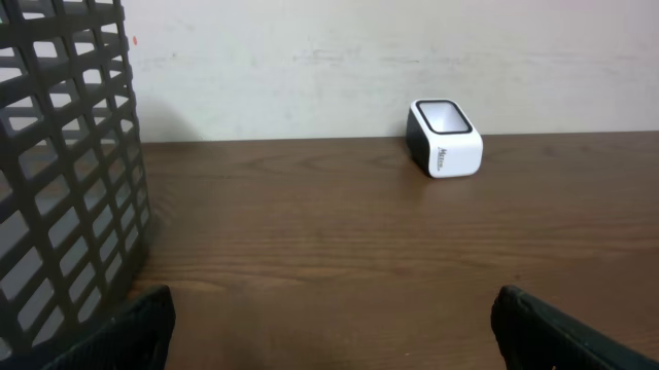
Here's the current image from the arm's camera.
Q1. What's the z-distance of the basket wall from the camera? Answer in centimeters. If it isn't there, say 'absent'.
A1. 19.0

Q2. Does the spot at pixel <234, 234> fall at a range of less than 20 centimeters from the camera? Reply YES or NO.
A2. NO

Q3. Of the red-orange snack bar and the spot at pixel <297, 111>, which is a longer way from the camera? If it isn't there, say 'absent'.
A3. absent

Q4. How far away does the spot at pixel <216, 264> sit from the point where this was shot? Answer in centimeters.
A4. 34.5

